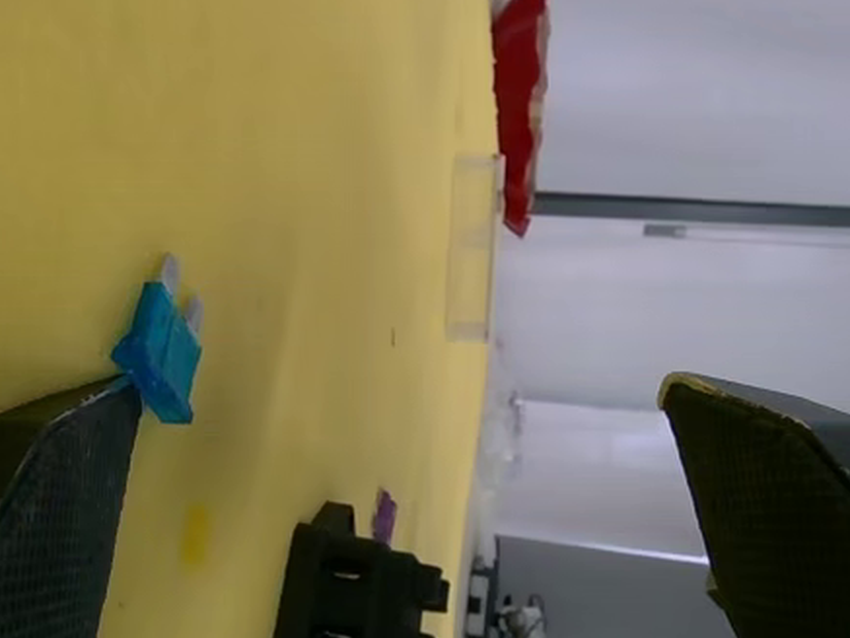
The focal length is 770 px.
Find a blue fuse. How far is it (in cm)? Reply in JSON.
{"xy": [158, 353], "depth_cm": 10.5}
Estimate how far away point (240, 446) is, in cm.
14.8
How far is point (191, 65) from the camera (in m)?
0.12
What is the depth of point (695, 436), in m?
0.09
